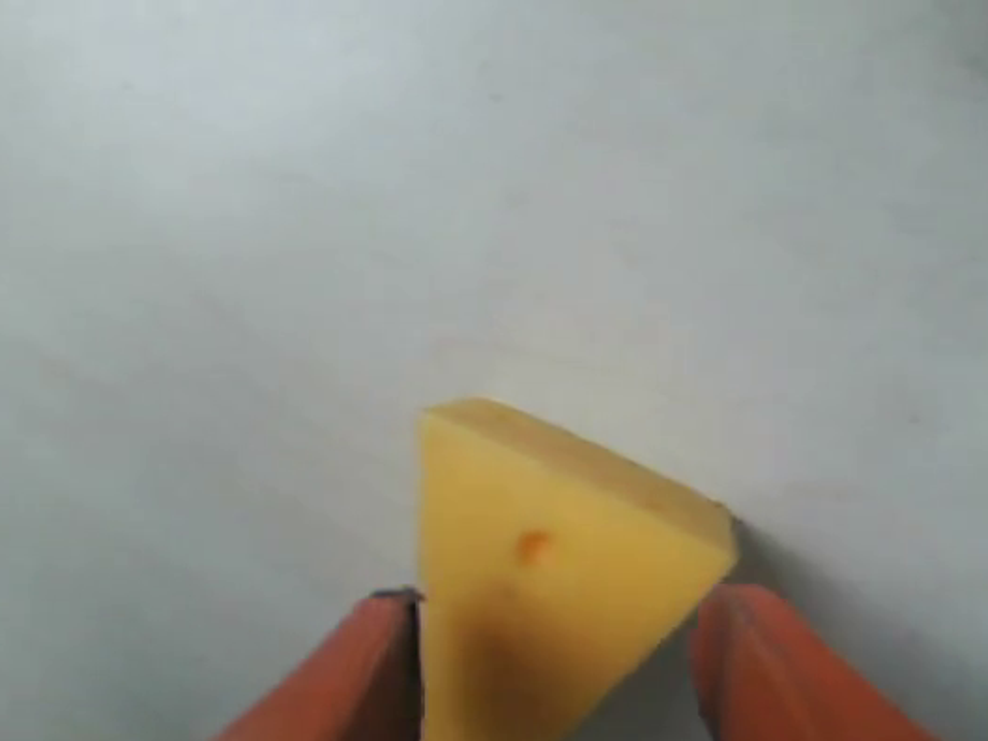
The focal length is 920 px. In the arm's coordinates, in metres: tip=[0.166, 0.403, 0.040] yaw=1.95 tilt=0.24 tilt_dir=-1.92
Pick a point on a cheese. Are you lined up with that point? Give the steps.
Cheese: at (543, 564)
Spot straight below the gripper: (591, 603)
Gap right in the image ~ -0.008 m
Gap up in the image ~ 0.005 m
Image right, in the arm's axes = (cos(yaw), sin(yaw)) = (cos(1.95), sin(1.95)) = (-0.370, 0.929)
Image up, in the arm's axes = (-sin(yaw), cos(yaw)) = (-0.929, -0.370)
Move = gap right * image right + gap up * image up = -0.008 * (-0.370, 0.929) + 0.005 * (-0.929, -0.370) = (-0.002, -0.009) m
Goal = tip + move = (0.166, 0.403) + (-0.002, -0.009) = (0.164, 0.394) m
Length of the move = sqrt((-0.002)**2 + (-0.009)**2) = 0.009 m
Lined up (within 0.02 m)? 0.009 < 0.02, so yes
